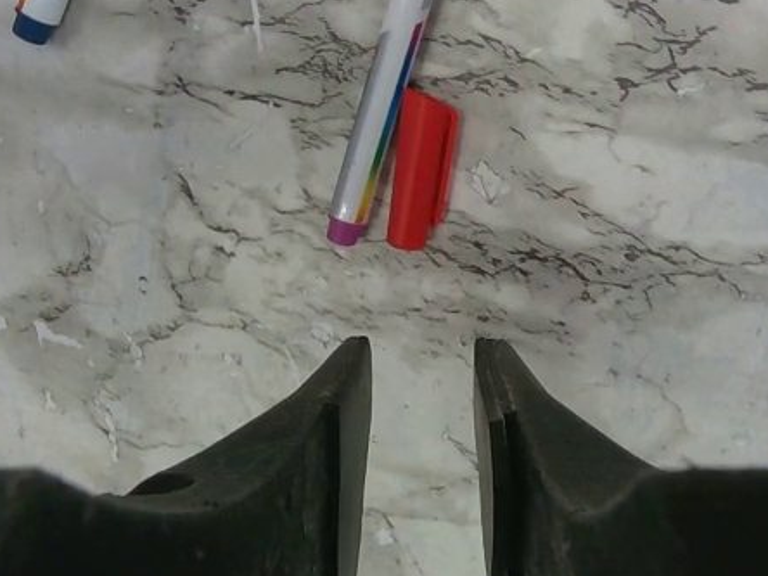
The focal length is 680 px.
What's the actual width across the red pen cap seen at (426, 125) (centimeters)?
1.5 cm
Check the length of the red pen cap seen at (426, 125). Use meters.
0.040 m
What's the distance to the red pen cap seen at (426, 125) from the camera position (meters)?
0.173 m
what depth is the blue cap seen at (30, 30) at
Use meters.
0.187 m
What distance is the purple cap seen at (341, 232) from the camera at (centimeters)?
18.6 cm
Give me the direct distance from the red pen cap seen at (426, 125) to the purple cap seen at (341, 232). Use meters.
0.038 m
